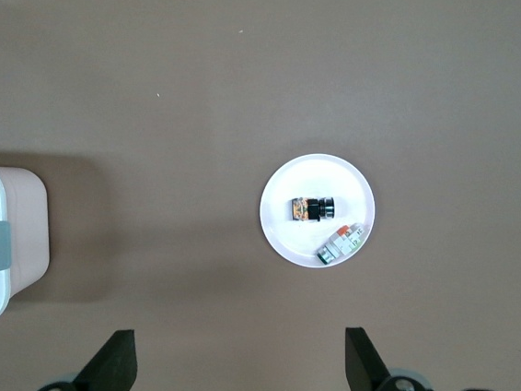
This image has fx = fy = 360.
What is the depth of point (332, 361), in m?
0.619
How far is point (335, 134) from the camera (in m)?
0.578
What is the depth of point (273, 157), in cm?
58.6
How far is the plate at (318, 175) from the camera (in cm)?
58.5
